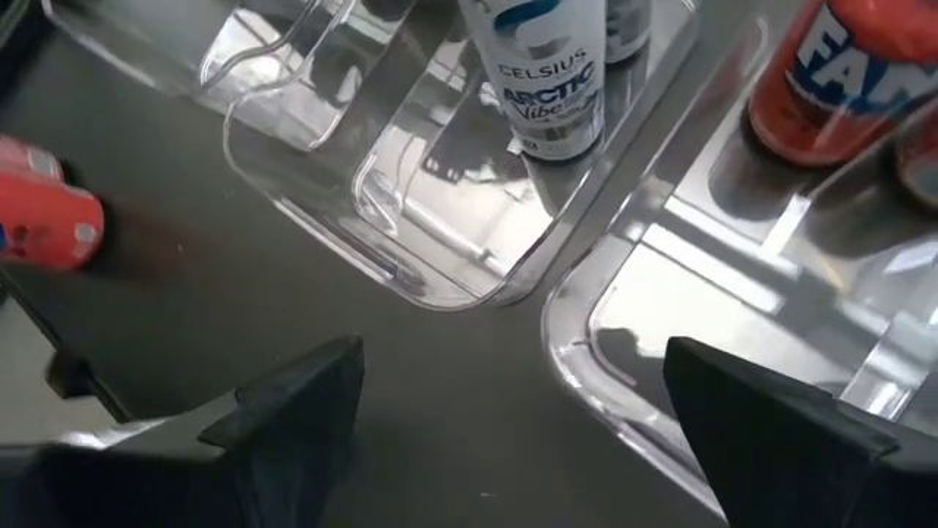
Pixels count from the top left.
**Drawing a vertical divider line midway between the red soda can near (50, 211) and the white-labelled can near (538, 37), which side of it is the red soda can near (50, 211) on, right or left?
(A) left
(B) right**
A

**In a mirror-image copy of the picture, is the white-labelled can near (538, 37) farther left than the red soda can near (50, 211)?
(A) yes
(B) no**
A

